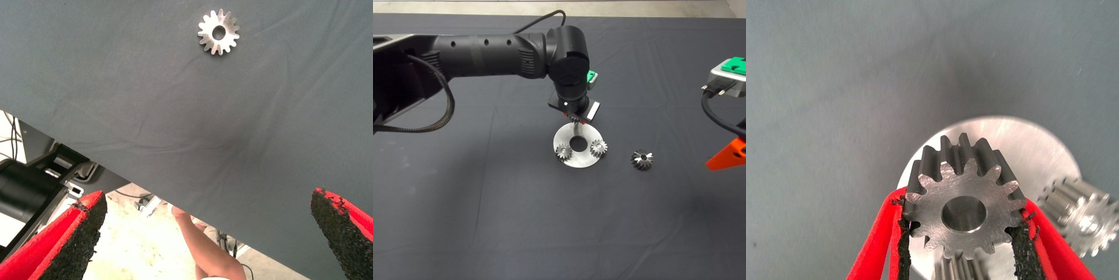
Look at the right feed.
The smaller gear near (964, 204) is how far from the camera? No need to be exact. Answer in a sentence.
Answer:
The photo places the smaller gear near (964, 204) at a depth of 9 centimetres.
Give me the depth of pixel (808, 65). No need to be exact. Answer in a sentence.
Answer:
The distance between the camera and pixel (808, 65) comes out to 14 centimetres.
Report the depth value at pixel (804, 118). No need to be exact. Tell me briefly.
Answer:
Measured from the camera, pixel (804, 118) is 15 centimetres away.
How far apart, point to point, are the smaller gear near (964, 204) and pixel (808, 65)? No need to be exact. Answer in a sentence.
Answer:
The straight-line distance between the smaller gear near (964, 204) and pixel (808, 65) is 13 centimetres.
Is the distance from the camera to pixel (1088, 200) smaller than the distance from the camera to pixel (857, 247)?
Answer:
Yes
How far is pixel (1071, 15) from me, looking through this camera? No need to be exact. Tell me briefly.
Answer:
From the lens, pixel (1071, 15) is about 15 centimetres away.
